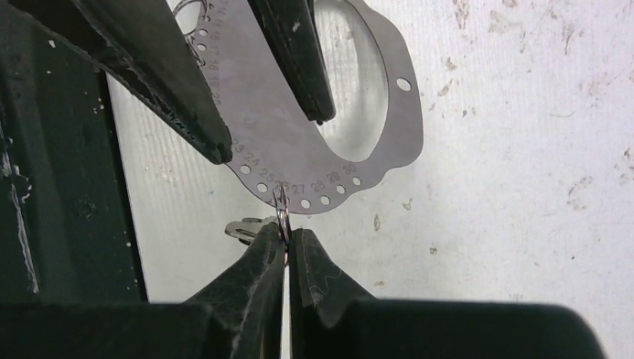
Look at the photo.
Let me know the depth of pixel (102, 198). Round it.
0.24 meters.
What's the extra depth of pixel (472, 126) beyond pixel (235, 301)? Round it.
0.19 meters.
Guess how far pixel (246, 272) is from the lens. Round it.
0.10 meters.
